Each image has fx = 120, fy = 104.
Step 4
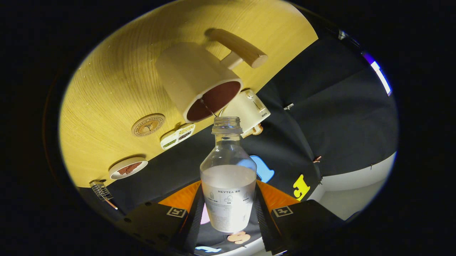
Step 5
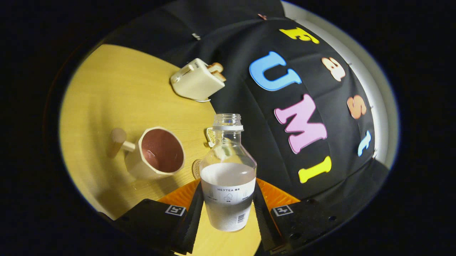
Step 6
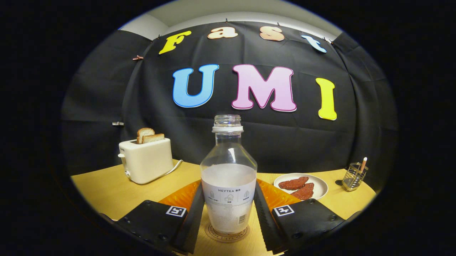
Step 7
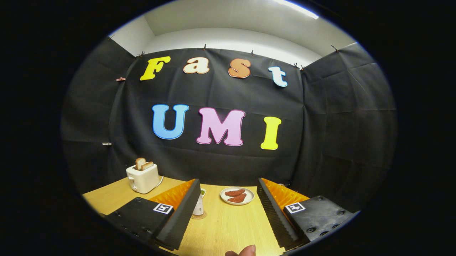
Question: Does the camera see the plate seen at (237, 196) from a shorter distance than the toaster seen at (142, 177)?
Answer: no

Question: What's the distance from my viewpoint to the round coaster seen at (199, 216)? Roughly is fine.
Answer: 348 mm

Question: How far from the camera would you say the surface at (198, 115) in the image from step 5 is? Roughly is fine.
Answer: 484 mm

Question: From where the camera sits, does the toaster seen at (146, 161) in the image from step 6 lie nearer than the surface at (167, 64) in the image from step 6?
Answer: yes

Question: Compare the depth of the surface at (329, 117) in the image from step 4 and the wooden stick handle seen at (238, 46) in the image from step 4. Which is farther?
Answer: the surface at (329, 117) in the image from step 4

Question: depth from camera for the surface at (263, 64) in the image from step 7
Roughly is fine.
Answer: 912 mm

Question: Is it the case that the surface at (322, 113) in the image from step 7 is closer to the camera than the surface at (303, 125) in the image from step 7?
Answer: yes

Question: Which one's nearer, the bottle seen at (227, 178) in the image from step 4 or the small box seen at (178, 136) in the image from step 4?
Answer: the bottle

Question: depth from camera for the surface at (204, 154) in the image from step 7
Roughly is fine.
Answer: 822 mm

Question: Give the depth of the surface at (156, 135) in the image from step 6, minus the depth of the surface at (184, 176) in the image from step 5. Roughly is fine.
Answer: 168 mm

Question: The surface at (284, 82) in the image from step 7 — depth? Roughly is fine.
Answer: 920 mm

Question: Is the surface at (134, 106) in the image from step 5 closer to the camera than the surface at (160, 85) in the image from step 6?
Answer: yes

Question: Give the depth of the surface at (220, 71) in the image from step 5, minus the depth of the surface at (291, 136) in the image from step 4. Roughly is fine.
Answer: -606 mm

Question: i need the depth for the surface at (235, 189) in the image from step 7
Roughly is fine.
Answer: 664 mm

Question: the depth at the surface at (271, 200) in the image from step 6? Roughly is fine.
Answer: 86 mm

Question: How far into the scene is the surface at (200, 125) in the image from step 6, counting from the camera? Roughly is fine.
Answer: 629 mm

